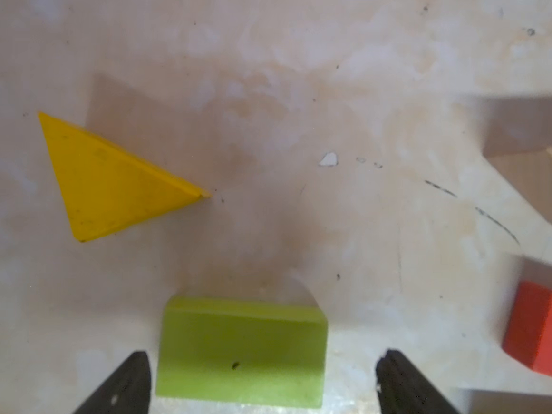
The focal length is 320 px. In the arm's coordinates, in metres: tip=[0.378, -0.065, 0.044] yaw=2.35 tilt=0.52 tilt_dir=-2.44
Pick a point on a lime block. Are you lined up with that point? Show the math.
Lime block: pixel (242, 351)
Spot straight below the gripper: (262, 348)
Offset right in the picture: about -0.006 m
Offset up in the picture: about -0.001 m
Picture right, in the arm's axes = (cos(yaw), sin(yaw)) = (cos(2.35), sin(2.35)) = (-0.703, 0.711)
Picture up, in the arm's axes = (-sin(yaw), cos(yaw)) = (-0.711, -0.703)
Move = offset right * picture right + offset up * picture up = -0.006 * (-0.703, 0.711) + (-0.001) * (-0.711, -0.703) = (0.005, -0.004) m
New position = tip + move = (0.378, -0.065) + (0.005, -0.004) = (0.383, -0.069) m
Distance to move = sqrt(0.005^2 + (-0.004)^2) = 0.006 m
Lined up (within 0.02 m)? 0.006 < 0.02, so yes
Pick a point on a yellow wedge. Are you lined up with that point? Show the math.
Yellow wedge: pixel (108, 182)
Spot straight below the gripper: (262, 348)
Offset right in the picture: about -0.047 m
Offset up in the picture: about 0.052 m
Picture right, in the arm's axes = (cos(yaw), sin(yaw)) = (cos(2.35), sin(2.35)) = (-0.703, 0.711)
Picture up, in the arm's axes = (-sin(yaw), cos(yaw)) = (-0.711, -0.703)
Move = offset right * picture right + offset up * picture up = -0.047 * (-0.703, 0.711) + 0.052 * (-0.711, -0.703) = (-0.004, -0.070) m
New position = tip + move = (0.378, -0.065) + (-0.004, -0.070) = (0.374, -0.135) m
Distance to move = sqrt((-0.004)^2 + (-0.070)^2) = 0.070 m
Lined up (within 0.02 m)? 0.070 >= 0.02, so no
